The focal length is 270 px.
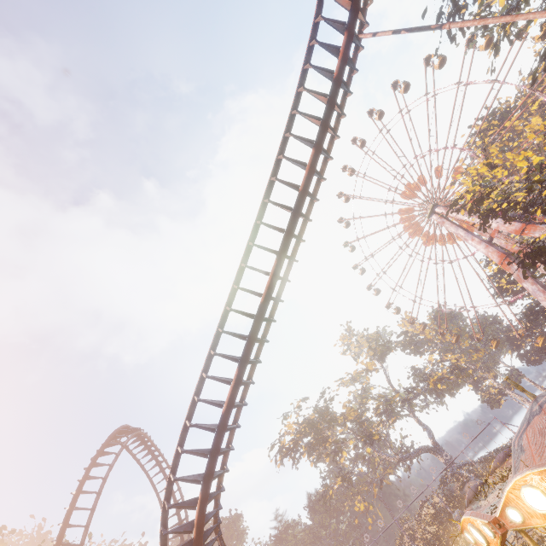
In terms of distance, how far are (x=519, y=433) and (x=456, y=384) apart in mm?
69973

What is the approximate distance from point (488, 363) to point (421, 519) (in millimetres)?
38802

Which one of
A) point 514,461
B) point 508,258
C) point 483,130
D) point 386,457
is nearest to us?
point 514,461

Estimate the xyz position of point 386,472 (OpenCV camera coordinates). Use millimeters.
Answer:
(21498, 37602, 51531)

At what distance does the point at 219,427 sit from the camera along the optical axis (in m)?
10.3

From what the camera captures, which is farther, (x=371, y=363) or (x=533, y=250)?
(x=371, y=363)

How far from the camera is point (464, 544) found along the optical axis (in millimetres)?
30547

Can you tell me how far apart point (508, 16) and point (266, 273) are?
405 inches

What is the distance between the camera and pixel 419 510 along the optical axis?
44562mm

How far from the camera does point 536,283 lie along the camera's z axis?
3212 centimetres

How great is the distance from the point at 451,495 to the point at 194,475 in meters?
46.5

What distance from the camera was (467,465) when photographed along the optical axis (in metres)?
42.4

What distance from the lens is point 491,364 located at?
64688 millimetres

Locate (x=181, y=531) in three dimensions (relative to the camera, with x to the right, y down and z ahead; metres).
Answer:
(-3.35, 9.45, 9.97)

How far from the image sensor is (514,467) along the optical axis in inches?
280

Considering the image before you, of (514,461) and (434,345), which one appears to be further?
(434,345)

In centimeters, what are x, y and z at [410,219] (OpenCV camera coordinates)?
(2448, -947, 4850)

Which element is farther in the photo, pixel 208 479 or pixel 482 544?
pixel 208 479

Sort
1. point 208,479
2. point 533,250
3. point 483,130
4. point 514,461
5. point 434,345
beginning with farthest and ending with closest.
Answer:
point 434,345 → point 483,130 → point 533,250 → point 208,479 → point 514,461

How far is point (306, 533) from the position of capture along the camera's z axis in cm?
6481

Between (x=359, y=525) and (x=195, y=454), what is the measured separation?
7885cm

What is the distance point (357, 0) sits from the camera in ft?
33.0

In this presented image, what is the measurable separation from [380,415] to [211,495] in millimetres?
46562
